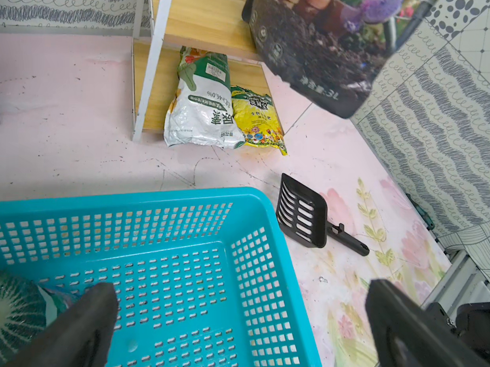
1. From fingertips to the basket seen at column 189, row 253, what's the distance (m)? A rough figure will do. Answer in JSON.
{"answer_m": 0.32}
